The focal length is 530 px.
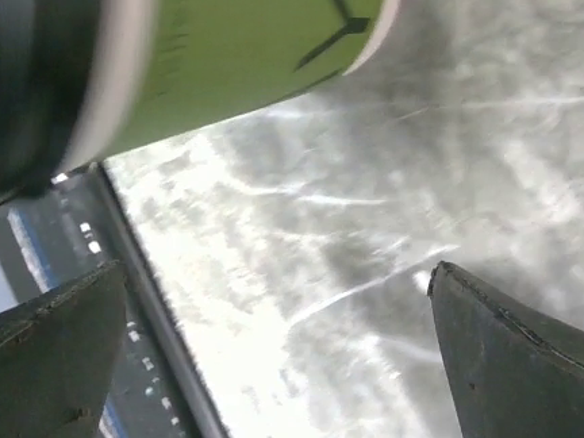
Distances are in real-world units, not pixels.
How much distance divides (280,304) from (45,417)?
0.115 m

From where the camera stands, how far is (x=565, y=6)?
12.4 cm

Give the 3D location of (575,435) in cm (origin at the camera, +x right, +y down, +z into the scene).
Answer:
(3.9, 3.0, 7.4)

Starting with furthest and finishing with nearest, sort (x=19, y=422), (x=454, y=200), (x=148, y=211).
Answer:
(x=148, y=211), (x=454, y=200), (x=19, y=422)

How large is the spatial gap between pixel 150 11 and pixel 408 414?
15.9 cm

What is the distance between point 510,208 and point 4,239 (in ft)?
1.041

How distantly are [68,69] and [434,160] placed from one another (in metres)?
0.111

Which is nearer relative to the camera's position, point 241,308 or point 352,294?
point 352,294

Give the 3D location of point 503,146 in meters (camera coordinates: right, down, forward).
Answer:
(0.057, -0.019, 0.141)

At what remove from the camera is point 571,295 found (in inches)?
5.55

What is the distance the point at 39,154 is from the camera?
2.99 inches

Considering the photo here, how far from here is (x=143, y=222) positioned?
0.831 ft

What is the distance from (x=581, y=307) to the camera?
0.140 metres

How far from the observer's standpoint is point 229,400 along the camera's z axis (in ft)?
0.816

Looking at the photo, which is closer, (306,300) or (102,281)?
(102,281)

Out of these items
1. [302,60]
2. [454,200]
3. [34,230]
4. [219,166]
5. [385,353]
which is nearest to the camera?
[302,60]

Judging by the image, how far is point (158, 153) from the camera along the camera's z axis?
0.232 meters

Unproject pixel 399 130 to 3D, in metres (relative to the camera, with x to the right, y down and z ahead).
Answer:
(0.032, -0.027, 0.159)

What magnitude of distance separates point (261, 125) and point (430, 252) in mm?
75

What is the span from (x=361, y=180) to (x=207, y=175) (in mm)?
73

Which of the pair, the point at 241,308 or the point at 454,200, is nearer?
the point at 454,200

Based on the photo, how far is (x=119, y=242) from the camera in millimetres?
275

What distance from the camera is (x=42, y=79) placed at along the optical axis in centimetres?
6.8
